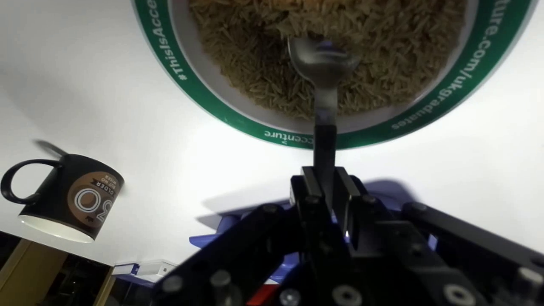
How far does the spoon at (324, 142) lie from the point of view of this shot? Answer: Around 6.2 inches.
The black mug at (91, 197) is less than 20 inches from camera, true? Answer: Yes.
Say whether the spot at pixel (523, 79) is located less than 4 inches from the camera that shot this. Answer: No.
